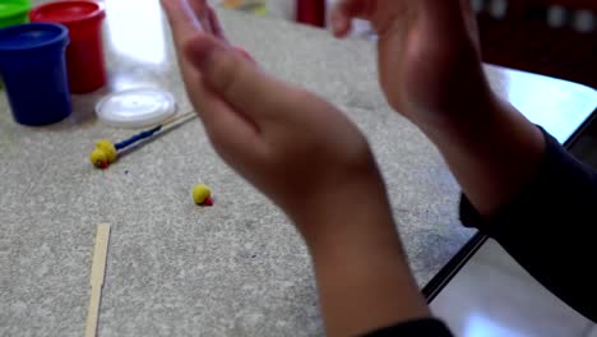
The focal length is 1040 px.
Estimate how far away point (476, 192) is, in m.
0.697
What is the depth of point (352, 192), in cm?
56.9
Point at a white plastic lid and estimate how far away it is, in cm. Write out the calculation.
Position in the image: (135, 107)
Edge pixels: (96, 111), (175, 104)
Size in pixels = √((175 - 96)² + (111 - 104)²) = 79 px
Real size ≈ 6.9 cm
Depth = focal length · real size / size in pixels = 1040 · 6.9 / 79 = 90.8 cm
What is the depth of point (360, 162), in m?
0.571
